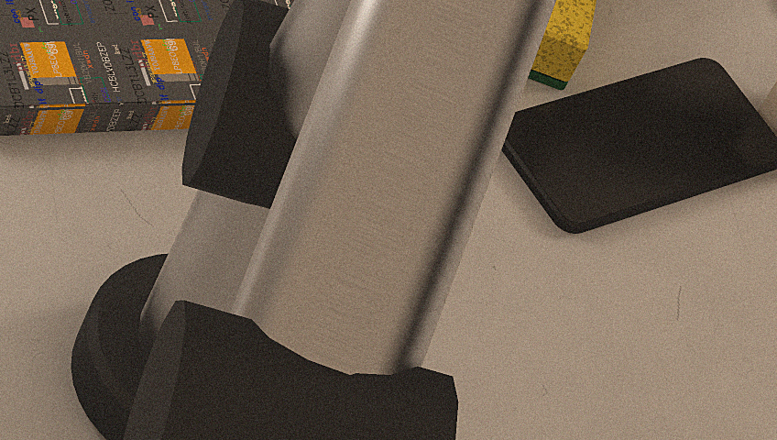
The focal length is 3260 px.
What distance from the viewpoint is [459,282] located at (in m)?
1.61

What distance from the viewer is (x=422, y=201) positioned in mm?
1038

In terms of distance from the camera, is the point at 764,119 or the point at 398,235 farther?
the point at 764,119

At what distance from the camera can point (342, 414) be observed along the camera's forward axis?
3.311 ft

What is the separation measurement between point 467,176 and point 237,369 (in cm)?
10.3

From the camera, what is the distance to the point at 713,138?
1.73 metres

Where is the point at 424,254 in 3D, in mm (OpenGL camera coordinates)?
(12, -11, -1038)

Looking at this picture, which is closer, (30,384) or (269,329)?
(269,329)

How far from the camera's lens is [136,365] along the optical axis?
146.5cm

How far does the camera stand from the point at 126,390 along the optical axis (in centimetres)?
145.4

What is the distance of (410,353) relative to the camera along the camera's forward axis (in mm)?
1038

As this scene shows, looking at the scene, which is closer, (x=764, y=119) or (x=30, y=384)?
(x=30, y=384)

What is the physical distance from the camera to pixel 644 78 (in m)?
1.74

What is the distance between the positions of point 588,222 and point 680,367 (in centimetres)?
9.0

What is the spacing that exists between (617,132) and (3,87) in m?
0.34

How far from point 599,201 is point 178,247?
1.021ft

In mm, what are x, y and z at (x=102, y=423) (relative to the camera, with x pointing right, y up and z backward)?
(-129, -91, -1469)

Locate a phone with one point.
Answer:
(639, 145)
